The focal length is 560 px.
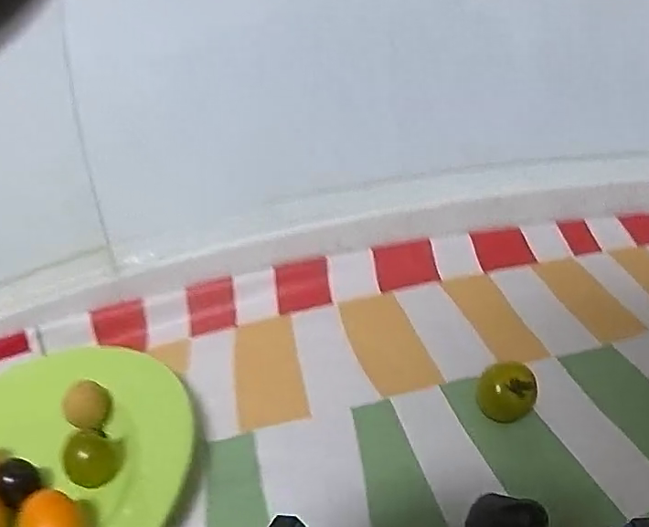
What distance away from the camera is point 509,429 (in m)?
0.243

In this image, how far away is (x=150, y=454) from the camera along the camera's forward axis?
251mm

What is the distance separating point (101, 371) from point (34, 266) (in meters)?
0.118

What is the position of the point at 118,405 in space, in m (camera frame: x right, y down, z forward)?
(-0.119, 0.073, 0.296)

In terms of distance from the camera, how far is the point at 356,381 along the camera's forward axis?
298 mm

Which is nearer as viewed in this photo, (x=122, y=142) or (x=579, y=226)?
(x=122, y=142)

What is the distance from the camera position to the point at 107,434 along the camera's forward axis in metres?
0.284

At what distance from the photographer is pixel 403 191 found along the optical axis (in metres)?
0.411

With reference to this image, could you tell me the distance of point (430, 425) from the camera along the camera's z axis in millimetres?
256

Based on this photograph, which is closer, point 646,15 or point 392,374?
point 392,374

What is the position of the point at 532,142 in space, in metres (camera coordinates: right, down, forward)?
(0.156, -0.100, 0.413)

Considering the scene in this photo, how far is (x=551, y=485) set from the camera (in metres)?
0.208

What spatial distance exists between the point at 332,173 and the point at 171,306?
144 millimetres

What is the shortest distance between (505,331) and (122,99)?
289 millimetres

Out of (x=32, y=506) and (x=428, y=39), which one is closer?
(x=32, y=506)

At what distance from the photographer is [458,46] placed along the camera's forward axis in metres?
0.373

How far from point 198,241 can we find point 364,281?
12.2 cm

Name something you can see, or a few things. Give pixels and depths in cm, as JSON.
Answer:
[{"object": "lime-green plate", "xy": [140, 401], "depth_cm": 29.1}, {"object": "green fruit", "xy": [506, 391], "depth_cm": 24.0}]
